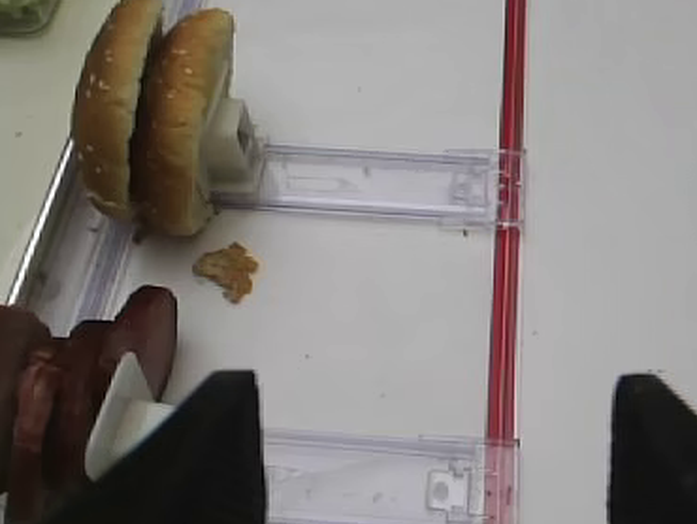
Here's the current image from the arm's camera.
Prompt: The meat patties at pixel (x=48, y=377): still ahead of the fingertips after they advance 30cm in the direction they face?
Response: no

Prompt: how far left or right do the fingers have to go to be in line with the meat patties at pixel (x=48, y=377)
[centimeters]
Response: left: 12.1cm

